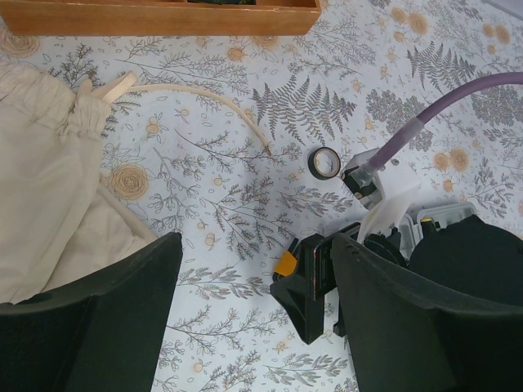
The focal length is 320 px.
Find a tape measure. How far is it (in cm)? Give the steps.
Location: (324, 159)
Edges: (324, 147), (324, 179)
Size in pixels = 179 − 147 = 32 px
Actual size ≈ 4.4 cm
Depth = focal length × actual size ÷ size in pixels = 320 × 4.4 ÷ 32 = 44.0 cm
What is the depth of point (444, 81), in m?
0.529
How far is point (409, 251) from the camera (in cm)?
43.3
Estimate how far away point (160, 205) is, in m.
0.345
